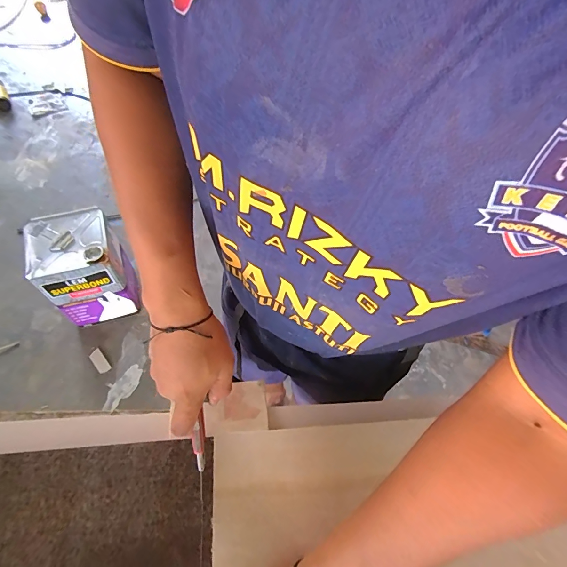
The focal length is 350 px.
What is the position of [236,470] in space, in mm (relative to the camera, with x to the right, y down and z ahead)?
(-49, 195, 358)

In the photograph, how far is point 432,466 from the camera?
0.771 ft

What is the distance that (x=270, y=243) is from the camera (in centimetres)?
26.6

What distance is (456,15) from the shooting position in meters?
0.12

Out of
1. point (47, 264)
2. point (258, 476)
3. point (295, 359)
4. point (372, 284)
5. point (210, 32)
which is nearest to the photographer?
point (210, 32)

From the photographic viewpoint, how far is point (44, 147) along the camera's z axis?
1735 millimetres

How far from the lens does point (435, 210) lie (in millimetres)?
162

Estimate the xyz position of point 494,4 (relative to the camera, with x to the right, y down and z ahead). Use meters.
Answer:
(0.066, -0.088, 0.115)

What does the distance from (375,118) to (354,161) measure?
24 millimetres

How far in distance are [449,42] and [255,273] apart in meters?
0.21

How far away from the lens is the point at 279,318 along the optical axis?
1.195 feet

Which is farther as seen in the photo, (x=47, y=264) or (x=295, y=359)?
(x=47, y=264)

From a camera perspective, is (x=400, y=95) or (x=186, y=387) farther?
(x=186, y=387)

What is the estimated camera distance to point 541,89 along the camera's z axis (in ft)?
0.39

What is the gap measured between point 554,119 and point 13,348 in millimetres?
1560

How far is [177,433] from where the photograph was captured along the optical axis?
333 millimetres

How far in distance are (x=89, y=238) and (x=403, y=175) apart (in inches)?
45.18

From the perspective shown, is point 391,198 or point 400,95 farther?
point 391,198

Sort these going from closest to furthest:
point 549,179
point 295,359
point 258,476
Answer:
point 549,179 → point 258,476 → point 295,359

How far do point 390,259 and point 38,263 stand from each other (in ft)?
3.76

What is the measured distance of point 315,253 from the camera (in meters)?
0.25

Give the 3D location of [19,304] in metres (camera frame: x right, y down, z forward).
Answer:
(-0.975, 0.078, 1.301)

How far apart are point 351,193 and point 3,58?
266.8 cm
